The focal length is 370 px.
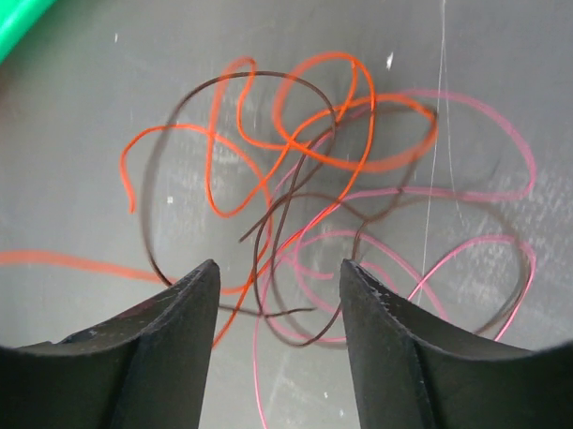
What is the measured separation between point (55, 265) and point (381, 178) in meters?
0.272

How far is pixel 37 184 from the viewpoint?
0.936 feet

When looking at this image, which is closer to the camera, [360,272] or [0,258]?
[360,272]

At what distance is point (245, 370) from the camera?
0.868 ft

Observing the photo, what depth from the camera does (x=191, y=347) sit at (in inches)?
4.07

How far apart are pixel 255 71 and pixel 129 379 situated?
0.180 m

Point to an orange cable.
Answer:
[331,56]

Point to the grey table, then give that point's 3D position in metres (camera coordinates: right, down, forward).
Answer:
[73,111], at (-0.148, -0.072, 0.255)

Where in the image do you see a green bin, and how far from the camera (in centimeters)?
(12, 18), 21.0 centimeters

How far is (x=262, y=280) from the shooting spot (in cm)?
24.0

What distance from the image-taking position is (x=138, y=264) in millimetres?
272

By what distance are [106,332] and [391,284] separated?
0.168m

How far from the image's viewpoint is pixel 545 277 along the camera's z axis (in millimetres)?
183

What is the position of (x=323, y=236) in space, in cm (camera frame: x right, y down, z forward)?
(2.2, 1.3, 21.8)

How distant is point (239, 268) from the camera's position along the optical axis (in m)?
0.243

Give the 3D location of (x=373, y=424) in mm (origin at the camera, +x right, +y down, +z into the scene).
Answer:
(23, 55, 95)

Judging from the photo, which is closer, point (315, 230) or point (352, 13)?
point (352, 13)

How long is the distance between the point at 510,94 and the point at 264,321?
0.192 m

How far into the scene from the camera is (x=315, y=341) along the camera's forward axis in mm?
238

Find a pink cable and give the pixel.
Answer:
(463, 196)

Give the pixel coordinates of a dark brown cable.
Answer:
(255, 262)

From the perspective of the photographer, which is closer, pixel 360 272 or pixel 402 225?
pixel 360 272
